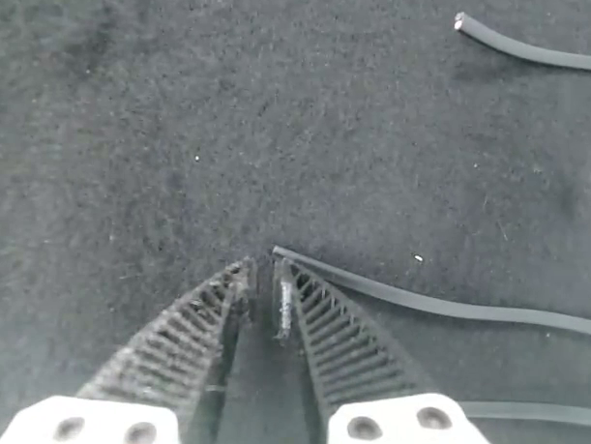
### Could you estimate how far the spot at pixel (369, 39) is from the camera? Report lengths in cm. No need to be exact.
16 centimeters.

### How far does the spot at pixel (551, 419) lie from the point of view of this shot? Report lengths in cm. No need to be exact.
16 centimeters.

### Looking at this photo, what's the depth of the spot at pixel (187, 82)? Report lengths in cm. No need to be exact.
15 centimeters.

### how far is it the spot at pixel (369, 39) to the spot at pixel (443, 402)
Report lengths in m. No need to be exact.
0.13 meters.

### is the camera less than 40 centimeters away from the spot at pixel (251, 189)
Yep.

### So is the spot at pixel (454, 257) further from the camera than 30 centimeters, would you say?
Nope.

